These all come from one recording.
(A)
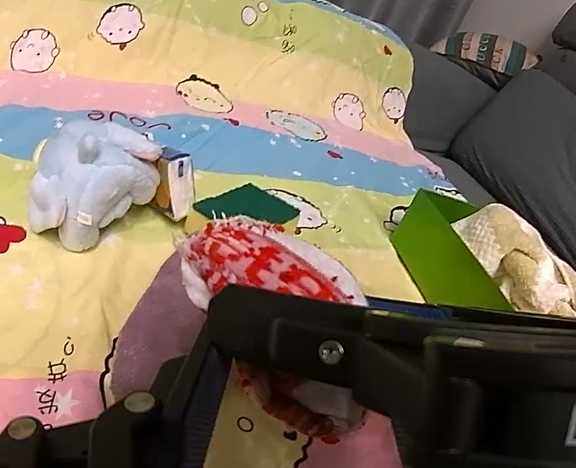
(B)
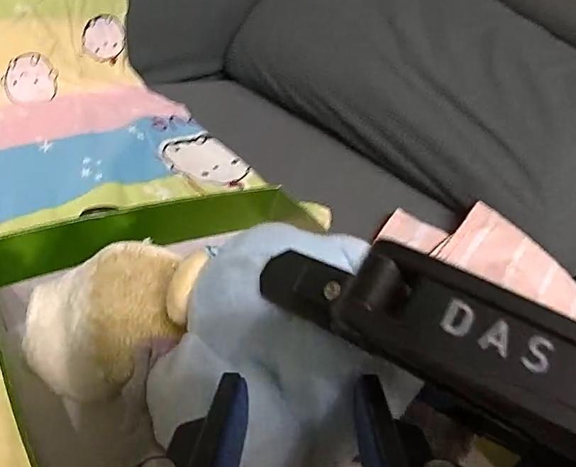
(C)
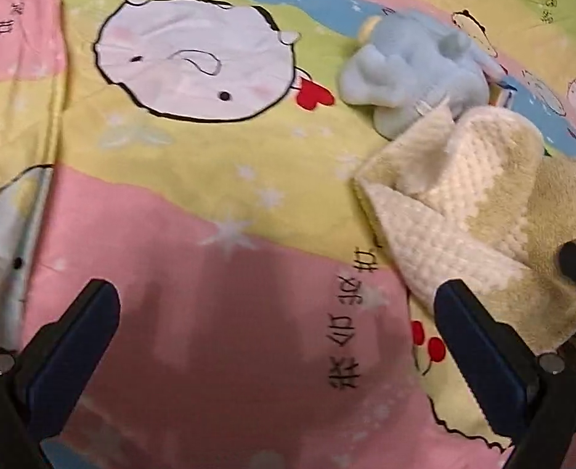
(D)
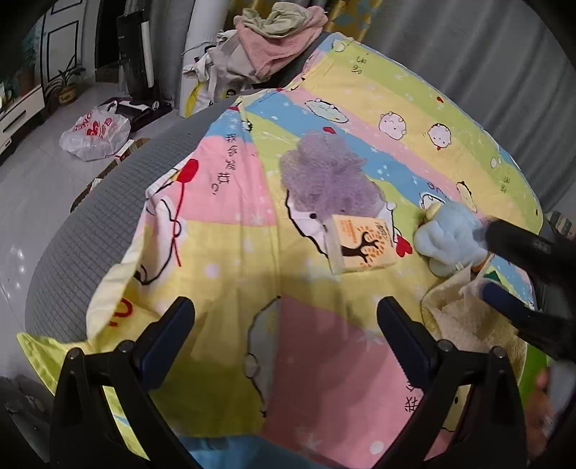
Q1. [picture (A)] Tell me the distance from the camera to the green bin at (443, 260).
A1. About 36.7 cm from the camera.

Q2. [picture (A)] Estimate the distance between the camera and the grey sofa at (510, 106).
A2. Estimated at 88.7 cm.

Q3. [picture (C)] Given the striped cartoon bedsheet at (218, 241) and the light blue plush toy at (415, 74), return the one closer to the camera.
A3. I'd say the striped cartoon bedsheet.

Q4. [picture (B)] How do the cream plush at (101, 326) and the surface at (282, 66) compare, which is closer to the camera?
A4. The cream plush at (101, 326) is nearer.

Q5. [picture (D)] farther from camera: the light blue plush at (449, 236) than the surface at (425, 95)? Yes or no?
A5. No.

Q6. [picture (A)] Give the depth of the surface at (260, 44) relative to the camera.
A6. I'd say 66.2 cm.

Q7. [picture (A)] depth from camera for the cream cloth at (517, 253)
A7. About 34.7 cm.

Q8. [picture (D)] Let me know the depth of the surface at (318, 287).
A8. It's 18.5 cm away.

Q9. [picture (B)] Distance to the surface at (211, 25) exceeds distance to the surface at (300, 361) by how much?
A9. 58.9 cm, approximately.

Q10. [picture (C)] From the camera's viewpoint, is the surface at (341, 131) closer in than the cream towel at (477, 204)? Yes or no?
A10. No.

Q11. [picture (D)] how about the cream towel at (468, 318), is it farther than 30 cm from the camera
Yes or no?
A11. No.

